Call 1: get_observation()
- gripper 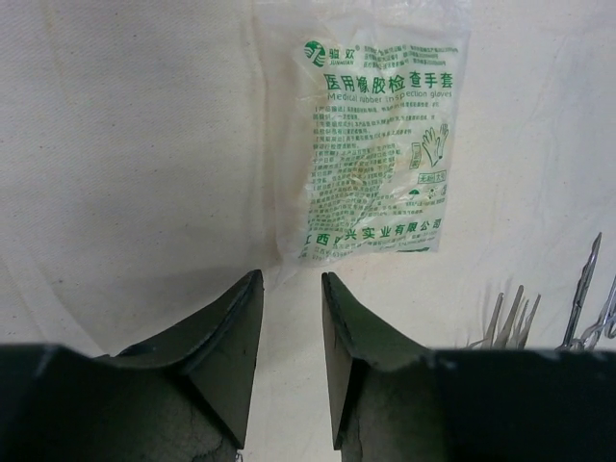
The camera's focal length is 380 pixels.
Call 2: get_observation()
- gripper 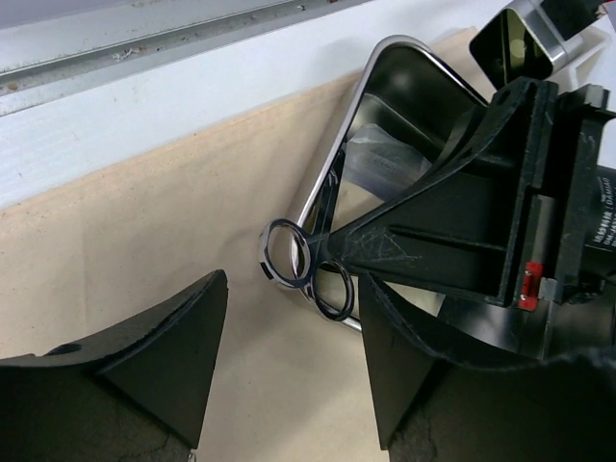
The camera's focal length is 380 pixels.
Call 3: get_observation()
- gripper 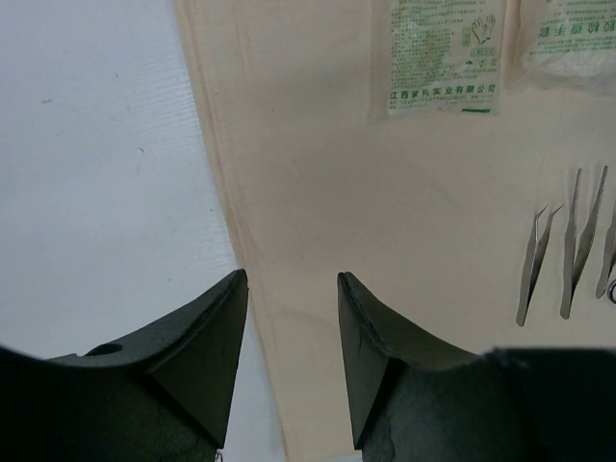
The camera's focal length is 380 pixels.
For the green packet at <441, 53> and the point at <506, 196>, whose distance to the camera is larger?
point at <506, 196>
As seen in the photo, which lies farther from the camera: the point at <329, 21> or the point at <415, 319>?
point at <415, 319>
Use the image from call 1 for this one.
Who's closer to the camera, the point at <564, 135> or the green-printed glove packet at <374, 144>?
green-printed glove packet at <374, 144>
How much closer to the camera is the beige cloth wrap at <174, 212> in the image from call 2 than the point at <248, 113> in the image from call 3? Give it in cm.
9.7
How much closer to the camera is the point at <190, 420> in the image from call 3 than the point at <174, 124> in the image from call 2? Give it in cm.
11.0
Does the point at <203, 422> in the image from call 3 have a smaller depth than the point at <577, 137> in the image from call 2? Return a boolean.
true
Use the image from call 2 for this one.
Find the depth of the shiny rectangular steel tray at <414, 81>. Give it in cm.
22.3
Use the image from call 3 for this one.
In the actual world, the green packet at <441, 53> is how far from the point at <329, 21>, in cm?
7.8
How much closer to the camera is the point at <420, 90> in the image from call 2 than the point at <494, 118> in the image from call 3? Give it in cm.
5.1
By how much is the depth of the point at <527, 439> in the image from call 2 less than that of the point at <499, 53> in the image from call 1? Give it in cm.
13.7
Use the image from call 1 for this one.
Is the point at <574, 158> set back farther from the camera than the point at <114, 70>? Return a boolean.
true
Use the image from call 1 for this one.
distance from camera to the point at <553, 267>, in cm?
27.6
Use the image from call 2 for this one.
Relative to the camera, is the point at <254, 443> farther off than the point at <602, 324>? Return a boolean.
false
